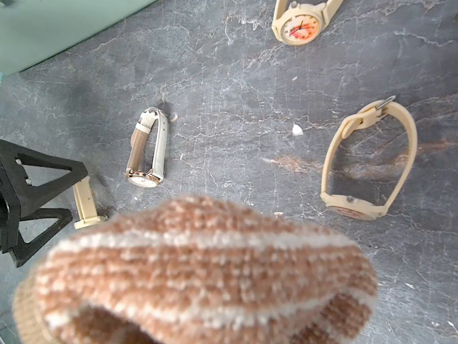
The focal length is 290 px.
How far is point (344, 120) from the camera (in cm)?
20.7
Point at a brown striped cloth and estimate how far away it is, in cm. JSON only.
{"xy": [182, 274], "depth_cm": 6.4}
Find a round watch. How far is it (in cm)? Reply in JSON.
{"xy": [298, 24], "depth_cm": 22.6}
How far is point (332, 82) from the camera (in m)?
0.229
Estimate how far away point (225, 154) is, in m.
0.273
